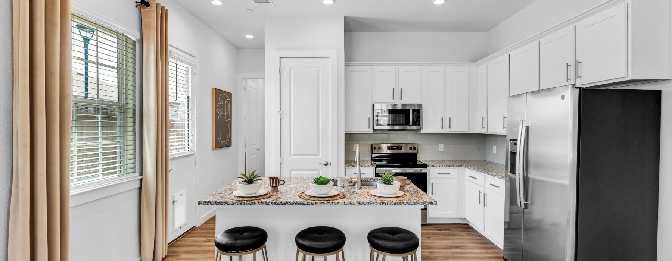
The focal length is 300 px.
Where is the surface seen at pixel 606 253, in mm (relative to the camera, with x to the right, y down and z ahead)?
(1825, 831, 2043)

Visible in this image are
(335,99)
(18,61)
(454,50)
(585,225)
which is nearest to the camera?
(18,61)

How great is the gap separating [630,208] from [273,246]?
2.42 m

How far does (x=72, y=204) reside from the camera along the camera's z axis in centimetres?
204

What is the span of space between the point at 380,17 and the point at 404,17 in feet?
0.94

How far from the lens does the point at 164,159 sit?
279 centimetres

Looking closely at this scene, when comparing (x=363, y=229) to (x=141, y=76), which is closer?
(x=363, y=229)

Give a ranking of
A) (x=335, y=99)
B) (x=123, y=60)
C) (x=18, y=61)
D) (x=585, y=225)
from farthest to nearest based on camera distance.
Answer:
1. (x=335, y=99)
2. (x=123, y=60)
3. (x=585, y=225)
4. (x=18, y=61)

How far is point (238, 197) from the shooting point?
195cm

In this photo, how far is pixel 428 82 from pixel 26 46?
3.65 meters

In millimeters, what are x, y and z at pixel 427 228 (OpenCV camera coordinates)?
(1113, 1190, 3684)

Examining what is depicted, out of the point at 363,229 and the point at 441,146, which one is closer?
the point at 363,229

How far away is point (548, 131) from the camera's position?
2156mm

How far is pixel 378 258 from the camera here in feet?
6.50

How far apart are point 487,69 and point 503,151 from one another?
1.05m

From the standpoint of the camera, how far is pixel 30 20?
5.45 feet

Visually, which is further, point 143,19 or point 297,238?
point 143,19

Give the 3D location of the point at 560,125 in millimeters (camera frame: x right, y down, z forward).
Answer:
(1527, -37, 2062)

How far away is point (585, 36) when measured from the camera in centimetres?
227

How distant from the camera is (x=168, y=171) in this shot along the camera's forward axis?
2854 mm

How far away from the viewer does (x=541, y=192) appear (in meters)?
2.23

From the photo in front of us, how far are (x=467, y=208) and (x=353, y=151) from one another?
162cm

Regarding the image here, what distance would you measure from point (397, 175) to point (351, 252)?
5.90 feet
